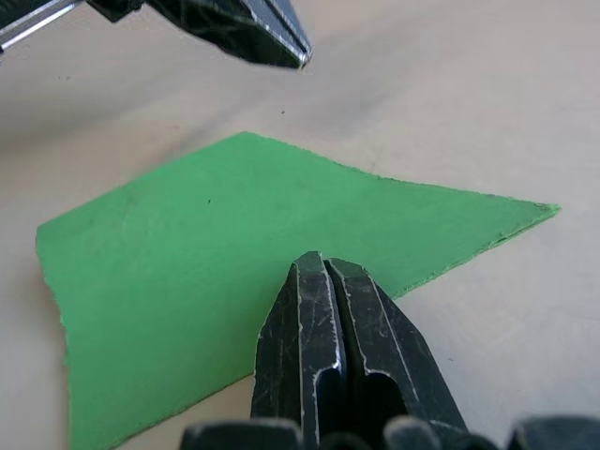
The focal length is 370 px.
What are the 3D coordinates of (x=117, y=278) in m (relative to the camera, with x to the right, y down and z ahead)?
(-0.060, 0.019, 0.120)

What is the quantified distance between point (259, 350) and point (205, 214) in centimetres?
7.3

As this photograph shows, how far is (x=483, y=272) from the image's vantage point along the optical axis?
0.323 feet

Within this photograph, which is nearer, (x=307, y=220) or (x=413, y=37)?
(x=307, y=220)

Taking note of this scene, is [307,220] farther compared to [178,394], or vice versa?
[307,220]

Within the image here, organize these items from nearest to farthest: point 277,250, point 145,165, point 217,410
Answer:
point 217,410, point 277,250, point 145,165

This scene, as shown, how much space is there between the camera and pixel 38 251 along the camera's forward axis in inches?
5.29

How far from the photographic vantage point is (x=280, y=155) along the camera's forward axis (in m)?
0.142

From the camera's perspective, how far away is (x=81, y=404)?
0.094 meters

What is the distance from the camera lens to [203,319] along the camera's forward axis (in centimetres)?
10.4

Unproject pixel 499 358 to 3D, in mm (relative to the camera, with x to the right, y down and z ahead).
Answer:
(47, 32, 86)

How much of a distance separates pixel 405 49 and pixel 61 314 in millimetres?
175

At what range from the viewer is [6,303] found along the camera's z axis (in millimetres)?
123

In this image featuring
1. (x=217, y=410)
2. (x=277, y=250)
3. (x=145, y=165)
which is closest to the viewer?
(x=217, y=410)

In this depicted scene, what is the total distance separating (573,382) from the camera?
0.080m

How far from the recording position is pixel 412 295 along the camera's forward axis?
98mm

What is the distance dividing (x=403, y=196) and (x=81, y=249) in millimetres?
114

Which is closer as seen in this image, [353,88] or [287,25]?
[287,25]

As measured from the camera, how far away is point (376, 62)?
0.168 m

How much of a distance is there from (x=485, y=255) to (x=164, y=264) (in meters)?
0.097

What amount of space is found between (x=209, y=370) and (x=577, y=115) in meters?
0.143

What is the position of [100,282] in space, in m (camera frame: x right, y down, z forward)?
(-0.066, 0.020, 0.120)

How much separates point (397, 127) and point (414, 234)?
0.161 feet
